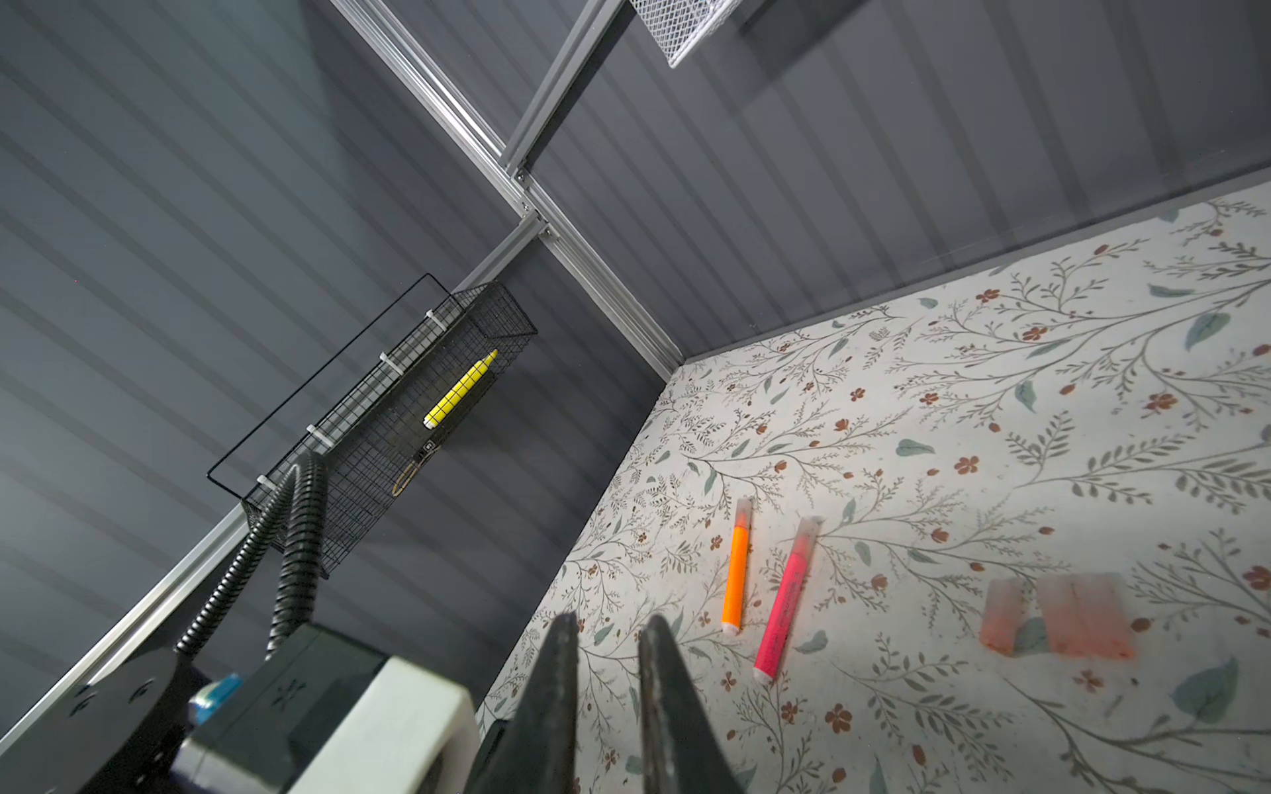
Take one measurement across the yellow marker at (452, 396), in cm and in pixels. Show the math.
Actual span ≈ 12.2 cm
Edges: (426, 426), (496, 350)
Span in the image = √((496 - 426)² + (426 - 350)²) = 103 px
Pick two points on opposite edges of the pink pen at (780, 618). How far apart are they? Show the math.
Actual span ≈ 13.3 cm
Edges: (761, 682), (812, 518)
Span in the image = √((812 - 761)² + (682 - 518)²) = 172 px
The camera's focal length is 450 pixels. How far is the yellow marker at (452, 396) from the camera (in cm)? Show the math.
Distance from the camera = focal length × actual span / span in the image = 450 × 12.2 / 103 = 53.3 cm
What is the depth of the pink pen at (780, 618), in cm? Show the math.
Distance from the camera = focal length × actual span / span in the image = 450 × 13.3 / 172 = 34.8 cm
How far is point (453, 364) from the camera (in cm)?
68.6
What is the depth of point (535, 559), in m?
0.72
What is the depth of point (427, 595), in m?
0.63
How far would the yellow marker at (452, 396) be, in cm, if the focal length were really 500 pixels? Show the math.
Distance from the camera = focal length × actual span / span in the image = 500 × 12.2 / 103 = 59.2 cm
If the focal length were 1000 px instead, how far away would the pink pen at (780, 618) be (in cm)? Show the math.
Distance from the camera = focal length × actual span / span in the image = 1000 × 13.3 / 172 = 77.3 cm
